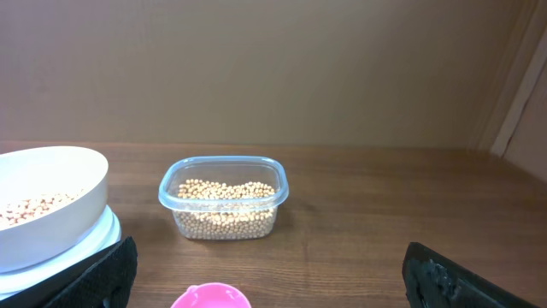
- Please give the horizontal and the vertical move that line up the jaws with the pink scoop.
Options: 5 centimeters to the left, 15 centimeters down | 5 centimeters to the left, 15 centimeters up | 5 centimeters to the right, 15 centimeters down | 5 centimeters to the right, 15 centimeters up
- 5 centimeters to the left, 15 centimeters down
- How big is the sideways gap from the hand to the scale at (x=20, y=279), and which way?
Options: 23 centimeters to the left | 23 centimeters to the right
- 23 centimeters to the left
- gripper pushed 8 centimeters where it points... still short of the scale?
Options: No | Yes
- Yes
- My camera shows the scale; should I move up or down in this frame to point straight at it?
Options: up | down
- down
- How far off is the white bowl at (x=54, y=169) from the hand's fingertips?
Options: 71 centimeters | 38 centimeters | 131 centimeters
- 38 centimeters
- What distance along the pointing axis separates the jaws from the pink scoop?
Options: 5 centimeters | 11 centimeters
- 11 centimeters
